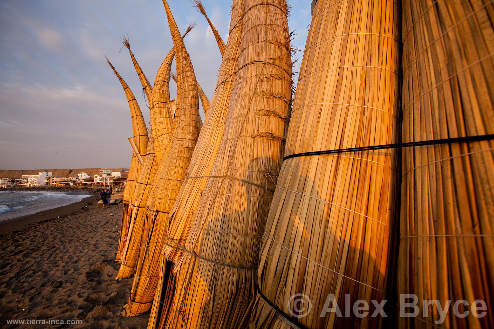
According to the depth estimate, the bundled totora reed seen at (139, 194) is 3.79 m from the camera.
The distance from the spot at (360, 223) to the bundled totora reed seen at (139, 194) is 3.38 m.
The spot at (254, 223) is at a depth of 1.91 m.
